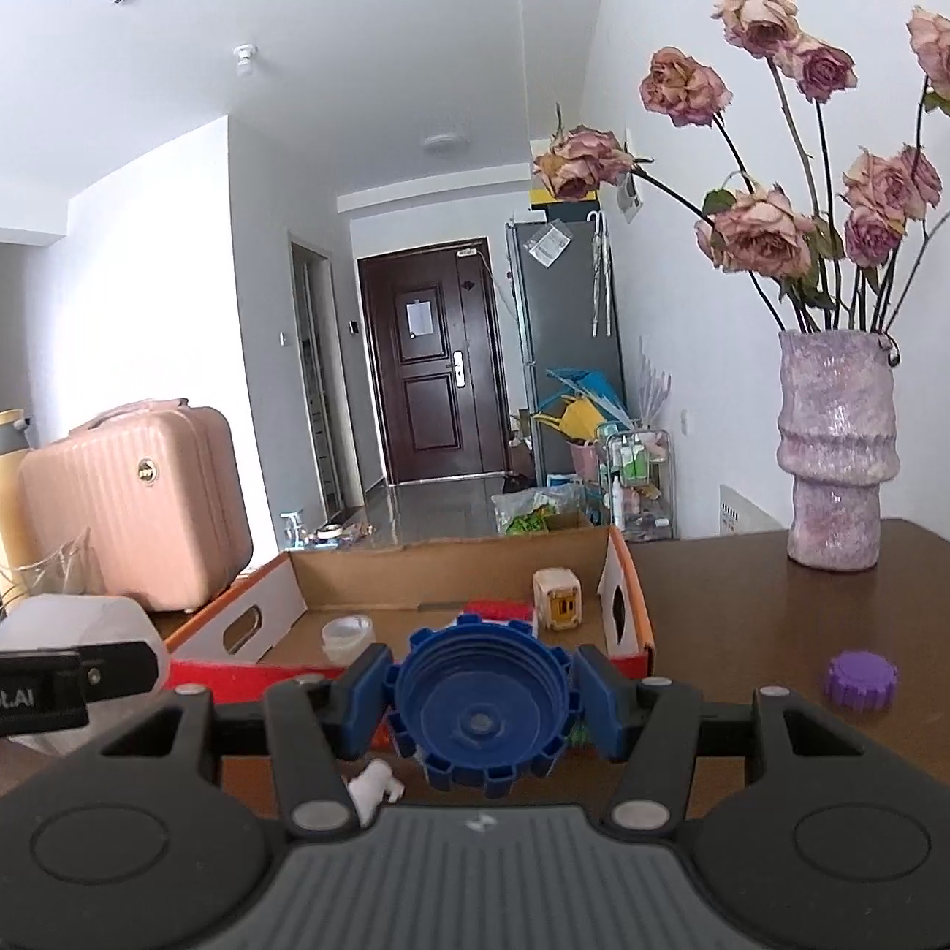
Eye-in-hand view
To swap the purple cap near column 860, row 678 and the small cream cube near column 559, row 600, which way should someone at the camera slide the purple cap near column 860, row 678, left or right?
left
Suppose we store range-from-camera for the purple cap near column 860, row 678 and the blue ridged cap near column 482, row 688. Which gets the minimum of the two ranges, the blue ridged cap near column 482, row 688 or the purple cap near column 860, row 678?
the blue ridged cap
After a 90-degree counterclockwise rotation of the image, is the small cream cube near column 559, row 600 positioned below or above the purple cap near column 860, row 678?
below
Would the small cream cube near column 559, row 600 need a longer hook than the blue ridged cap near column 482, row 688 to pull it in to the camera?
yes
